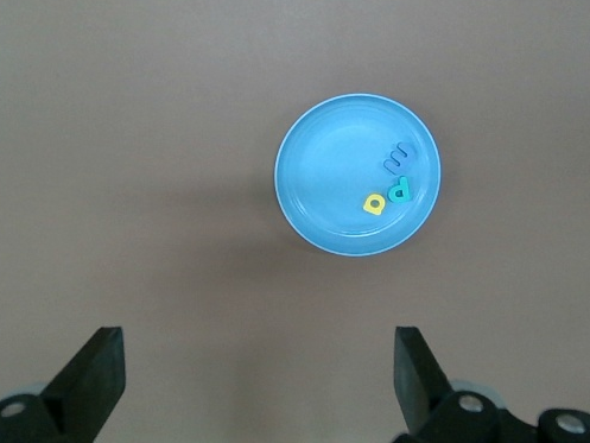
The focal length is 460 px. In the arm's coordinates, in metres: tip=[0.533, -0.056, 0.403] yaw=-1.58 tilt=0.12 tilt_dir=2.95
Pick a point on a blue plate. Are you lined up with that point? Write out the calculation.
Blue plate: pixel (350, 151)
Going straight down, the gripper lands at: (287, 150)
Gap right in the picture ≈ 0.076 m
Gap up in the picture ≈ -0.005 m
Picture right, in the arm's axes = (cos(yaw), sin(yaw)) = (cos(-1.58), sin(-1.58)) = (-0.009, -1.000)
Picture up, in the arm's axes = (-sin(yaw), cos(yaw)) = (1.000, -0.009)
Move = gap right × picture right + gap up × picture up = 0.076 × (-0.009, -1.000) + (-0.005) × (1.000, -0.009) = (-0.006, -0.076) m
Goal = tip + move = (0.533, -0.056) + (-0.006, -0.076) = (0.527, -0.132) m
Length of the move = √((-0.006)² + (-0.076)²) = 0.076 m
Lined up (within 0.02 m)? 0.076 ≥ 0.02, so no
